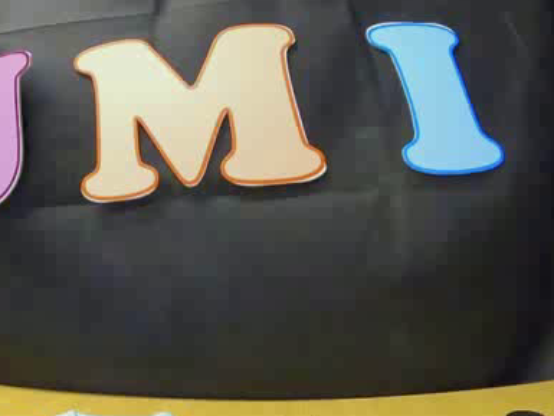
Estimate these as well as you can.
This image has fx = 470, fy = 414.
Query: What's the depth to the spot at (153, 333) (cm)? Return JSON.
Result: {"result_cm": 65.2}
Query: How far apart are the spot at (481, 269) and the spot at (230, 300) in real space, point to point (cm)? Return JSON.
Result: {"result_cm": 39.0}
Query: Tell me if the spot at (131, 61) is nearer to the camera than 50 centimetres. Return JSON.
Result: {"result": false}
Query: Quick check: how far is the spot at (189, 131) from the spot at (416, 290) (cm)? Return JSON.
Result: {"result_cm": 42.7}
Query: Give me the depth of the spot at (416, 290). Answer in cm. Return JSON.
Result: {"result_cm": 65.3}
